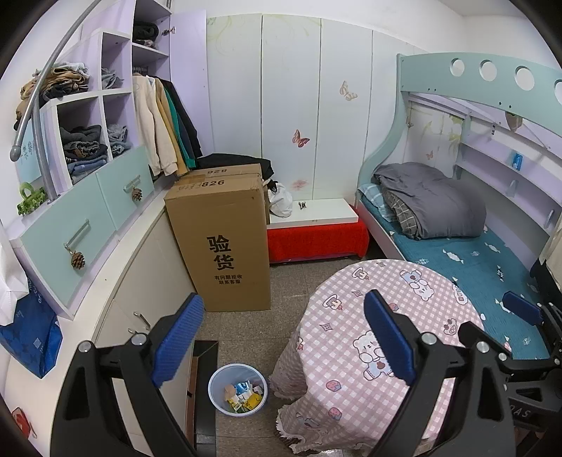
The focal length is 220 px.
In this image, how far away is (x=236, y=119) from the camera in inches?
51.19

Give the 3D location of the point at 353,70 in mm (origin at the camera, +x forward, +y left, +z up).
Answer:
(1145, -505, 1166)

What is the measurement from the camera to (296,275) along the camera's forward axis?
5.214ft

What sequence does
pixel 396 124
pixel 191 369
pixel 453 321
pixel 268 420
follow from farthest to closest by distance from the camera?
pixel 396 124 > pixel 191 369 > pixel 268 420 > pixel 453 321

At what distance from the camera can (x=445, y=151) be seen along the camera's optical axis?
151.7cm

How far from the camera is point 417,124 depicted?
4.529 feet

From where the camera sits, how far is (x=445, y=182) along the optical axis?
1.289 m

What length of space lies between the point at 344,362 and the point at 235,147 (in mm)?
1438

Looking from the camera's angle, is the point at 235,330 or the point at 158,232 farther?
the point at 235,330

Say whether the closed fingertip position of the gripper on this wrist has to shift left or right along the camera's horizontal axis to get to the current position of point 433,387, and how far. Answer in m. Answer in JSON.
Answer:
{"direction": "right", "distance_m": 0.049}

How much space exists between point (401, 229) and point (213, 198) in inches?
45.21

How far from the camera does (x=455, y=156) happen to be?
1.543 meters

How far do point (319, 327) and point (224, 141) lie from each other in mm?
1346

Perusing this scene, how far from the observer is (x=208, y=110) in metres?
1.193

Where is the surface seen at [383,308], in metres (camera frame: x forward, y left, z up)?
(0.093, -0.049, -0.036)

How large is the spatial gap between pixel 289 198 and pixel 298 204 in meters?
0.156

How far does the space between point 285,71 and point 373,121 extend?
2.475 ft

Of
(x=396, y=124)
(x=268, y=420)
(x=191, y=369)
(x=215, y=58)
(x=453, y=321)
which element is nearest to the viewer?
(x=453, y=321)

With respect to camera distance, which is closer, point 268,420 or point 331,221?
point 268,420

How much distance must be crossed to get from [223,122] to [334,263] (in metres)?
1.340

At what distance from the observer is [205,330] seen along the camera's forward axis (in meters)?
1.200

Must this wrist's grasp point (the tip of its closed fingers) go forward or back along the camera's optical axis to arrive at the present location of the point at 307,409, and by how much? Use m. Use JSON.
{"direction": "forward", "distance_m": 0.232}

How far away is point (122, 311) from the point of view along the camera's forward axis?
505mm

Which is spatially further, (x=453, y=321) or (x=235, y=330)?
(x=235, y=330)

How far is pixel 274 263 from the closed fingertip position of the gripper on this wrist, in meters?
1.575

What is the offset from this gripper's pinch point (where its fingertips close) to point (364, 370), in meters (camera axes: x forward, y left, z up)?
(0.251, -0.178, -0.262)

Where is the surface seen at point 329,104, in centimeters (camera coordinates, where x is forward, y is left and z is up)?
(130.0, -33.3, 92.0)
